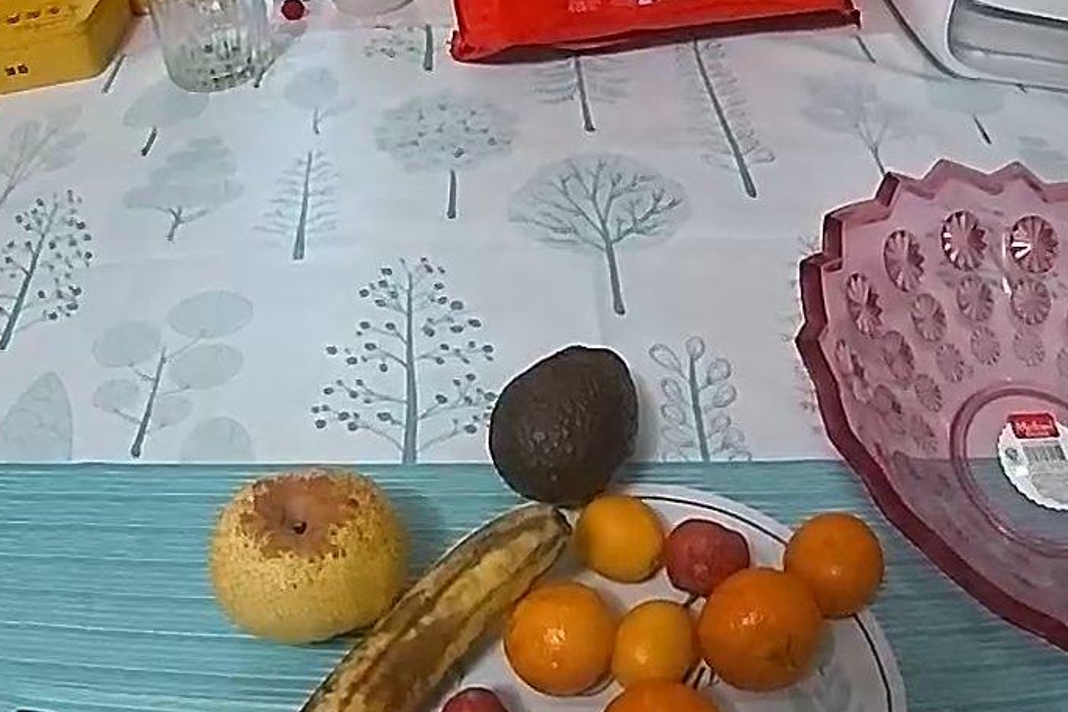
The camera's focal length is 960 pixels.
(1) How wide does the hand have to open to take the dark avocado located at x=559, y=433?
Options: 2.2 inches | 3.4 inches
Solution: 2.2 inches
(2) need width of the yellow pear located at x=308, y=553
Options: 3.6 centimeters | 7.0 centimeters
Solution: 7.0 centimeters
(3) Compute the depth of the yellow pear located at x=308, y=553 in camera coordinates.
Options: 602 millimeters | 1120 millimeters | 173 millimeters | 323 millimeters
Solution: 323 millimeters
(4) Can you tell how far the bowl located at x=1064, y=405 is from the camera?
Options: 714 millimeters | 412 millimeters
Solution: 412 millimeters
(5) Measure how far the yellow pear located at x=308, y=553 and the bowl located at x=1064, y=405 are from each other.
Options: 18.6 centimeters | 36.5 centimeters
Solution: 36.5 centimeters
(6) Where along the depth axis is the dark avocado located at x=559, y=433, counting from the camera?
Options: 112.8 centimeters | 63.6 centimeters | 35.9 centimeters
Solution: 35.9 centimeters
